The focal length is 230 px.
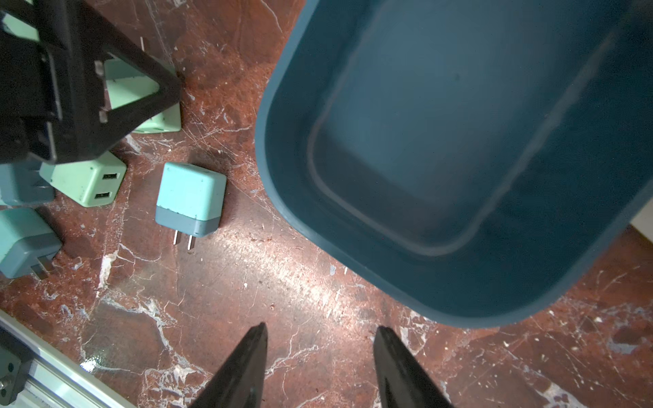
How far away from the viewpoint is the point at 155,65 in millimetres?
144

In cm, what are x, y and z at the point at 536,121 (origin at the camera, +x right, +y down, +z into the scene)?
(14.2, -5.1, 14.9)

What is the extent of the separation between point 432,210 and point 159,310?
254 mm

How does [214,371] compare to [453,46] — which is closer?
[453,46]

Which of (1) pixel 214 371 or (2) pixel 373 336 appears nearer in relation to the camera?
(2) pixel 373 336

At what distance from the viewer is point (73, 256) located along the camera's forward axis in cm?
22.3

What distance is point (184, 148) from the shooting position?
192 millimetres

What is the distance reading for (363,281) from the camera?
7.29 inches

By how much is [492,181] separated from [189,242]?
0.243 metres

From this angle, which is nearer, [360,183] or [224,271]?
[360,183]

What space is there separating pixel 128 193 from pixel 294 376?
0.213 metres

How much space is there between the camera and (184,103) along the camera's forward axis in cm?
18.7

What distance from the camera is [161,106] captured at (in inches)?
6.16

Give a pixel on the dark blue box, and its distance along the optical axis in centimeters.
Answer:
(459, 292), 12.9 centimeters

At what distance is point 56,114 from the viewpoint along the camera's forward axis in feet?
0.332

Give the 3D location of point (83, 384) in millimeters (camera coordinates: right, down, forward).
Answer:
(-249, 177, 242)

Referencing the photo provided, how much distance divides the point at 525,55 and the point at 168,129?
25.5cm

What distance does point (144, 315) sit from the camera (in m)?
0.221
